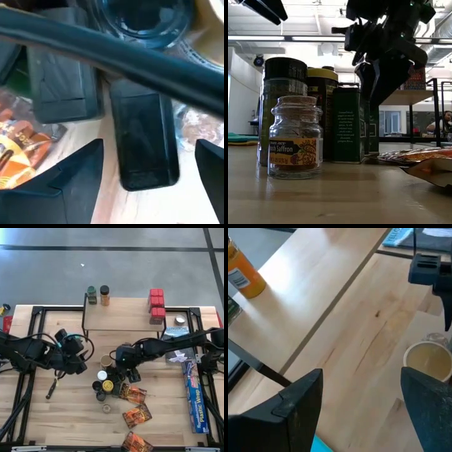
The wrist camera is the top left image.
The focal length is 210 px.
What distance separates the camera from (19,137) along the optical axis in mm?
179

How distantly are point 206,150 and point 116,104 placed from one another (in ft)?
0.154

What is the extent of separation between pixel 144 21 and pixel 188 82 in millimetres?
51

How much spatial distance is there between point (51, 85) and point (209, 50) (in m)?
0.077

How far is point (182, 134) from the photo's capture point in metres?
0.178

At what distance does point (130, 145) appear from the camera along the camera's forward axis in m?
0.100

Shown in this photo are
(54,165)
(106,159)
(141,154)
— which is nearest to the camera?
(54,165)

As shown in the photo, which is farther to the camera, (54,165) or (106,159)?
(106,159)

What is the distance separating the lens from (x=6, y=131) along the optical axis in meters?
0.179

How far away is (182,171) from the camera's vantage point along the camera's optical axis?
18.2 centimetres

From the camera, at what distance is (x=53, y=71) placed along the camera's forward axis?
10.3 centimetres

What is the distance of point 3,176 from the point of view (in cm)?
17.1

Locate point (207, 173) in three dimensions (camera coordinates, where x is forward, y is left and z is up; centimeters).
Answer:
(8.7, -4.3, -2.7)

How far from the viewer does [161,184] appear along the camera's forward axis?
0.325 ft

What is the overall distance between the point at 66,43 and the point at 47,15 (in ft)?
0.221

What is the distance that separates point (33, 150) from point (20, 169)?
1.8cm

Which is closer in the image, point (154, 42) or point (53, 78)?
point (154, 42)

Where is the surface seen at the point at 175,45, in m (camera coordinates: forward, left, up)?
(0.085, -0.027, 0.028)

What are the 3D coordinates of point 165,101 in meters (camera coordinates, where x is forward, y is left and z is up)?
(0.099, -0.026, 0.005)

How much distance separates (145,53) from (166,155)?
2.67 inches

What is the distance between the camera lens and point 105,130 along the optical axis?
0.602 feet

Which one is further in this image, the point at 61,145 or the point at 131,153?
the point at 61,145

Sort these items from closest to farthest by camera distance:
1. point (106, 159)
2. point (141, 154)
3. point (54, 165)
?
point (54, 165) → point (141, 154) → point (106, 159)
